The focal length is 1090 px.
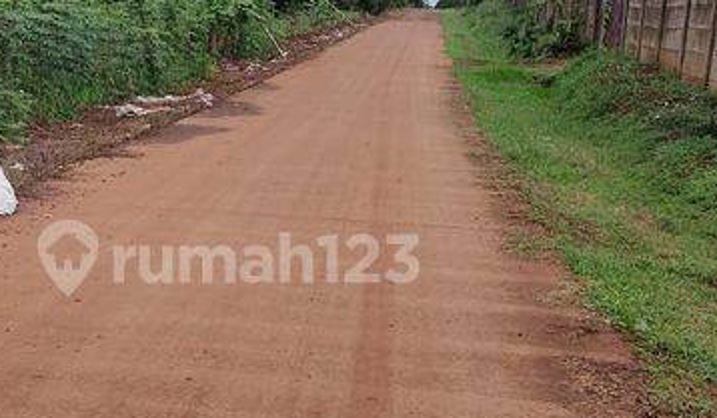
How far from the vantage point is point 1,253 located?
24.0 ft

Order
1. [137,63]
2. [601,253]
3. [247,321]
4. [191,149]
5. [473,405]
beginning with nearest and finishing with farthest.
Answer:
[473,405] < [247,321] < [601,253] < [191,149] < [137,63]

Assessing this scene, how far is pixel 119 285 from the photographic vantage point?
6720 mm

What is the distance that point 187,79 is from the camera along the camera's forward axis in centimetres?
2045

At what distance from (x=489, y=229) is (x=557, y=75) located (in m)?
14.2

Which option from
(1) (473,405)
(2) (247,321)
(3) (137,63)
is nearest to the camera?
(1) (473,405)

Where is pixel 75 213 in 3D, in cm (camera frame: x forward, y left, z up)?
(871, 232, -3)

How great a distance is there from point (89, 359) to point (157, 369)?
1.22 feet

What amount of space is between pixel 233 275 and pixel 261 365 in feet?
5.58

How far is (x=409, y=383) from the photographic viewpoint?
210 inches

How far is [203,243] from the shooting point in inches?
309

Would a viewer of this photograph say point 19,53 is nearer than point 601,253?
No

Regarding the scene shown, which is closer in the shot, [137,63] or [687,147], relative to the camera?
[687,147]

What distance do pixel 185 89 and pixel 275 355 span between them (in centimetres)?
1465

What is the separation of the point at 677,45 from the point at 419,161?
632 centimetres

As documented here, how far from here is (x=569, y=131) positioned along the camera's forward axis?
16.0m

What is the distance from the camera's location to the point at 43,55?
1416 cm

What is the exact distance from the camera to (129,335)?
19.0ft

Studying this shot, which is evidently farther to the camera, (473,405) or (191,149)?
(191,149)

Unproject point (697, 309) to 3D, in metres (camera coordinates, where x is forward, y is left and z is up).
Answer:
(7.08, -2.11, -0.63)

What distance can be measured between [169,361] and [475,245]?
353 cm

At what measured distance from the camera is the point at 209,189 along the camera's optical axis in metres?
10.0

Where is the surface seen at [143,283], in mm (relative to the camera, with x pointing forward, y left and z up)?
(6781, 1365, -469)
